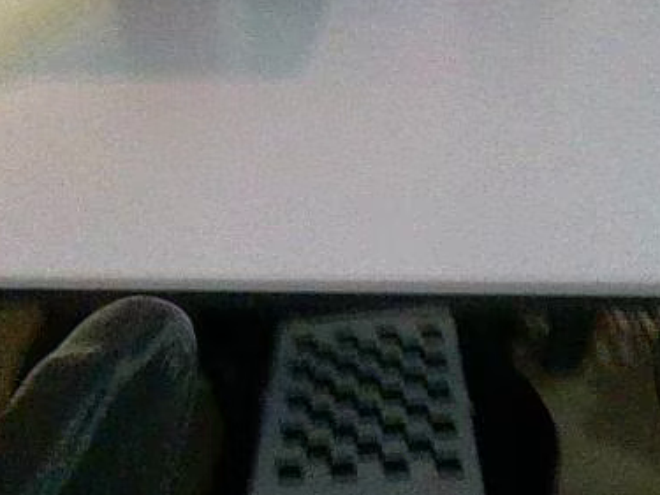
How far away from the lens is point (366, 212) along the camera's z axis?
0.422 meters

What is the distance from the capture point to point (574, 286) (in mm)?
361

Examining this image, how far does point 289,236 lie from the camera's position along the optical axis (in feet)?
1.327

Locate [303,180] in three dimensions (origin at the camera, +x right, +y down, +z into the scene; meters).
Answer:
(-0.016, -0.042, 0.458)

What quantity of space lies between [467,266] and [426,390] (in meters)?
0.578

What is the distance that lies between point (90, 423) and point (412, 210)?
1.182 ft

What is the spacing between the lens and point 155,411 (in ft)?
0.276

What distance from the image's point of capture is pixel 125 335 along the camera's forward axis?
0.285 feet

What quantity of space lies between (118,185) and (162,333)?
0.394 metres

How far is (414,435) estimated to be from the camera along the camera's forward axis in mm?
863

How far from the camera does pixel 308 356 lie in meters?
0.994

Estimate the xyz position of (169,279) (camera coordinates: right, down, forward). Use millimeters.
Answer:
(-83, 17, 378)

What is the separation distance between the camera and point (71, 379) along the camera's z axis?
77mm

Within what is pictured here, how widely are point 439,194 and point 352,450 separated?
50.2cm

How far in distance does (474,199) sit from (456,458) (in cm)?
49.4

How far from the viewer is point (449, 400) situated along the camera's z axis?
2.963 ft

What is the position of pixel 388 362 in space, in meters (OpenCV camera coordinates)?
(0.081, 0.158, 0.975)
